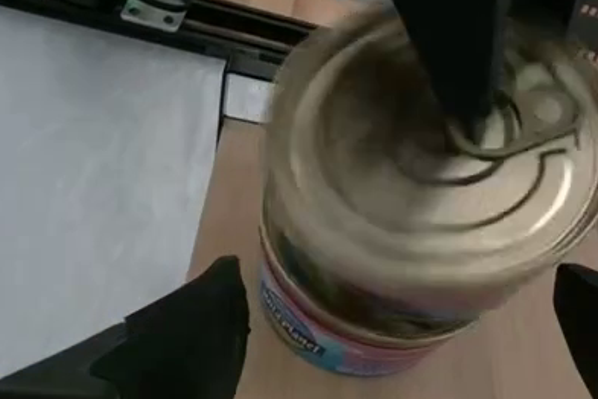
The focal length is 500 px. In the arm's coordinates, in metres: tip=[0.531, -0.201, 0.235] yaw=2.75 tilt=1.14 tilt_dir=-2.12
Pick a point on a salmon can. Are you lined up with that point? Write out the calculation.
Salmon can: pixel (426, 217)
Where the gripper would land if lowered vertically: (413, 280)
Offset right in the image ≈ -0.003 m
Offset up in the image ≈ 0.004 m
Image right, in the arm's axes = (cos(yaw), sin(yaw)) = (cos(2.75), sin(2.75)) = (-0.924, 0.382)
Image up, in the arm's axes = (-sin(yaw), cos(yaw)) = (-0.382, -0.924)
Move = offset right × image right + offset up × image up = -0.003 × (-0.924, 0.382) + 0.004 × (-0.382, -0.924) = (0.001, -0.005) m
Target = tip + move = (0.531, -0.201) + (0.001, -0.005) = (0.532, -0.206) m
Length of the move = √(0.001² + (-0.005)²) = 0.005 m
Lined up (within 0.02 m)? 0.005 < 0.02, so yes
